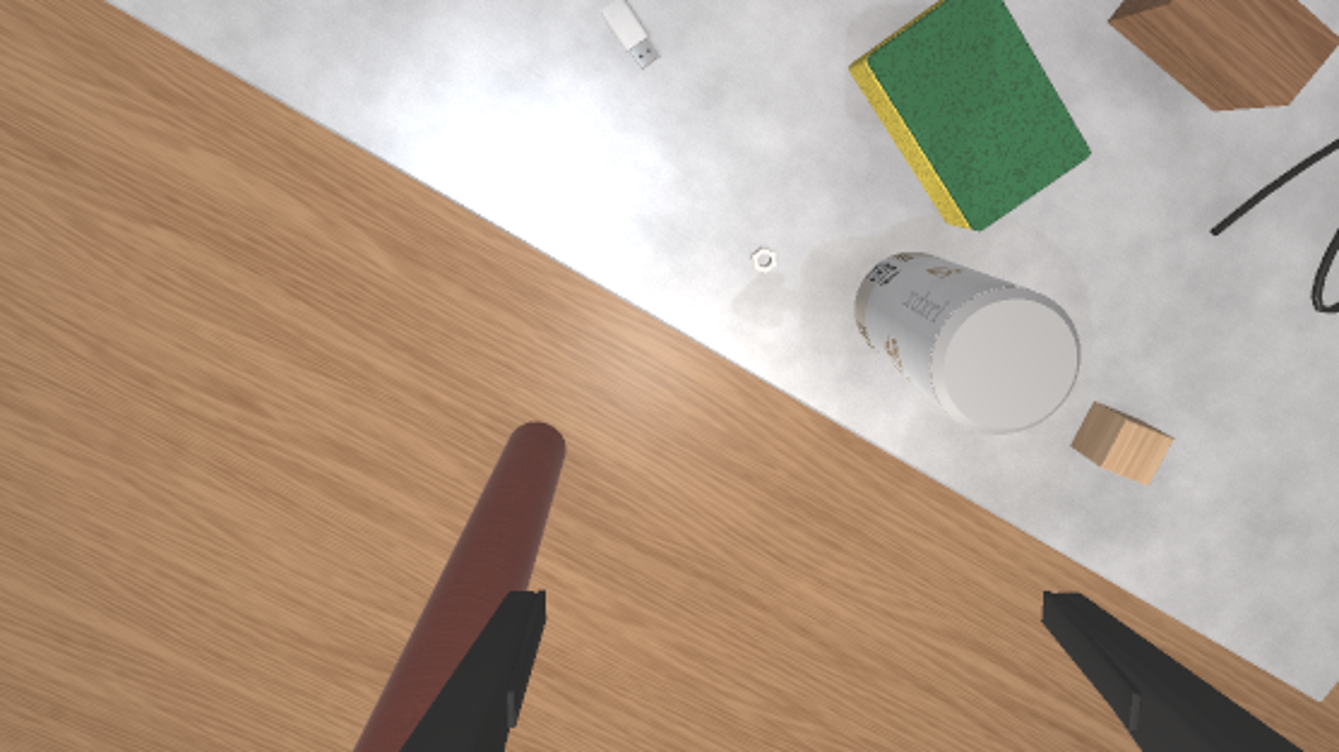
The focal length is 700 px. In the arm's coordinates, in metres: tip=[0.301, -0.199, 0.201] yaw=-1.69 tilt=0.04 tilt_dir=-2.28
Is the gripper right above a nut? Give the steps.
Nut: at (768, 265)
Spot straight below the gripper: (700, 313)
Offset right in the image ≈ 0.039 m
Offset up in the image ≈ 0.030 m
Image right, in the arm's axes = (cos(yaw), sin(yaw)) = (cos(-1.69), sin(-1.69)) = (-0.119, -0.993)
Image up, in the arm's axes = (-sin(yaw), cos(yaw)) = (0.993, -0.119)
Move = offset right × image right + offset up × image up = 0.039 × (-0.119, -0.993) + 0.030 × (0.993, -0.119) = (0.025, -0.042) m
New position = tip + move = (0.301, -0.199) + (0.025, -0.042) = (0.326, -0.241) m
Length of the move = √(0.025² + (-0.042)²) = 0.049 m
Lined up (within 0.02 m)? 0.049 ≥ 0.02, so no
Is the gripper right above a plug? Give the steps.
Plug: at (631, 32)
Spot straight below the gripper: (700, 313)
Offset right in the image ≈ -0.040 m
Offset up in the image ≈ 0.158 m
Image right, in the arm's axes = (cos(yaw), sin(yaw)) = (cos(-1.69), sin(-1.69)) = (-0.119, -0.993)
Image up, in the arm's axes = (-sin(yaw), cos(yaw)) = (0.993, -0.119)
Move = offset right × image right + offset up × image up = -0.040 × (-0.119, -0.993) + 0.158 × (0.993, -0.119) = (0.162, 0.021) m
New position = tip + move = (0.301, -0.199) + (0.162, 0.021) = (0.463, -0.178) m
Length of the move = √(0.162² + 0.021²) = 0.163 m
Lined up (within 0.02 m)? 0.163 ≥ 0.02, so no
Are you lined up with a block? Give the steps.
Block: at (1121, 443)
Spot straight below the gripper: (700, 313)
Offset right in the image ≈ 0.243 m
Offset up in the image ≈ -0.071 m
Image right, in the arm's axes = (cos(yaw), sin(yaw)) = (cos(-1.69), sin(-1.69)) = (-0.119, -0.993)
Image up, in the arm's axes = (-sin(yaw), cos(yaw)) = (0.993, -0.119)
Move = offset right × image right + offset up × image up = 0.243 × (-0.119, -0.993) + (-0.071) × (0.993, -0.119) = (-0.099, -0.233) m
New position = tip + move = (0.301, -0.199) + (-0.099, -0.233) = (0.202, -0.432) m
Length of the move = √((-0.099)² + (-0.233)²) = 0.253 m
Lined up (within 0.02 m)? 0.253 ≥ 0.02, so no
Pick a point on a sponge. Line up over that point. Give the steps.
Sponge: at (969, 106)
Spot straight below the gripper: (700, 313)
Offset right in the image ≈ 0.136 m
Offset up in the image ≈ 0.118 m
Image right, in the arm's axes = (cos(yaw), sin(yaw)) = (cos(-1.69), sin(-1.69)) = (-0.119, -0.993)
Image up, in the arm's axes = (-sin(yaw), cos(yaw)) = (0.993, -0.119)
Move = offset right × image right + offset up × image up = 0.136 × (-0.119, -0.993) + 0.118 × (0.993, -0.119) = (0.101, -0.149) m
New position = tip + move = (0.301, -0.199) + (0.101, -0.149) = (0.402, -0.348) m
Length of the move = √(0.101² + (-0.149)²) = 0.180 m
Lined up already (within 0.02 m)? 0.180 ≥ 0.02, so no
